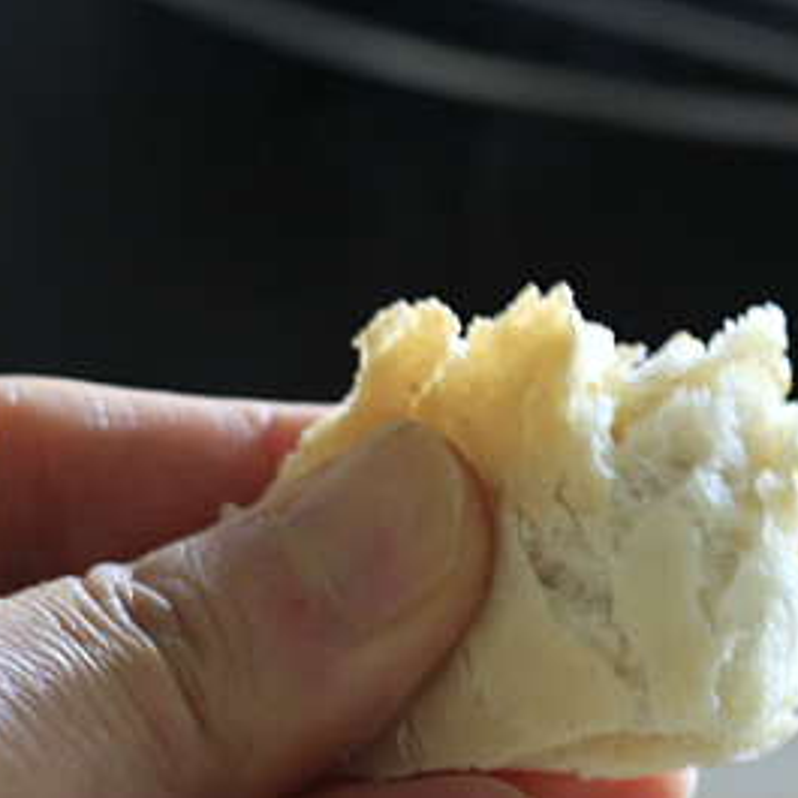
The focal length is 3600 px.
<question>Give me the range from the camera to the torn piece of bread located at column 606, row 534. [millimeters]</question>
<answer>The torn piece of bread located at column 606, row 534 has a depth from the camera of 316 mm.</answer>
